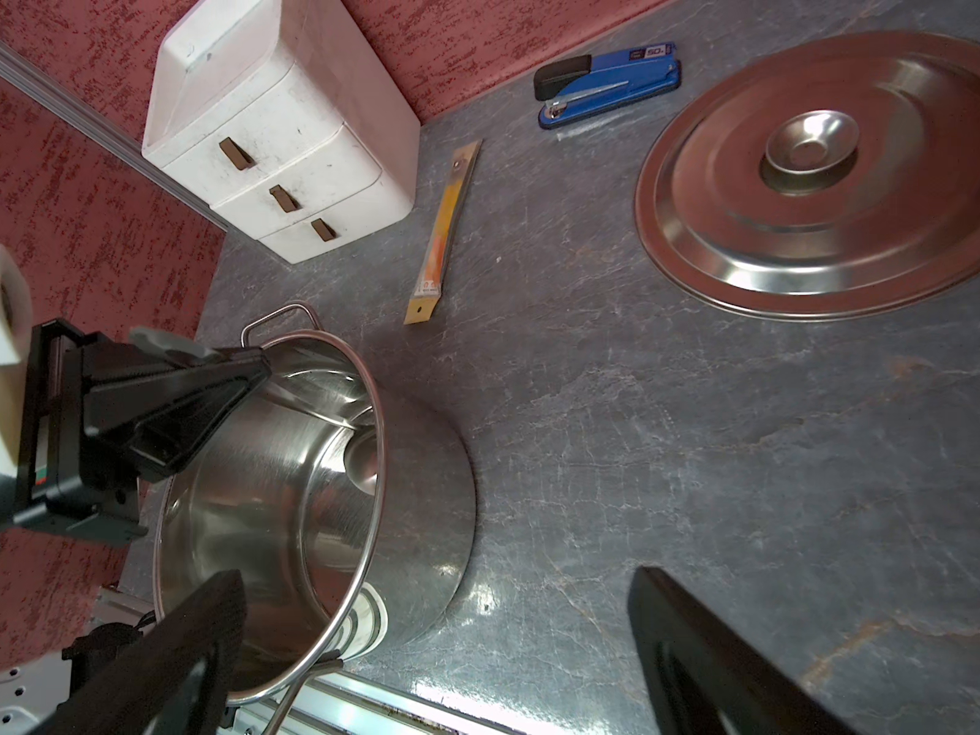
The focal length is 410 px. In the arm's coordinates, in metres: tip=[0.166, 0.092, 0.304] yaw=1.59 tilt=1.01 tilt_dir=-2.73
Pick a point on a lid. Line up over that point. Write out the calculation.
Lid: pixel (832, 192)
Spot straight below the gripper: (626, 581)
Offset right in the image ~ 0.200 m
Offset up in the image ~ 0.261 m
Image right, in the arm's axes = (cos(yaw), sin(yaw)) = (cos(1.59), sin(1.59)) = (-0.019, 1.000)
Image up, in the arm's axes = (-sin(yaw), cos(yaw)) = (-1.000, -0.019)
Move = offset right * image right + offset up * image up = 0.200 * (-0.019, 1.000) + 0.261 * (-1.000, -0.019) = (-0.265, 0.195) m
New position = tip + move = (0.166, 0.092) + (-0.265, 0.195) = (-0.099, 0.287) m
Length of the move = sqrt((-0.265)**2 + 0.195**2) = 0.329 m
Lined up before the move (within 0.02 m)? 0.329 >= 0.02, so no
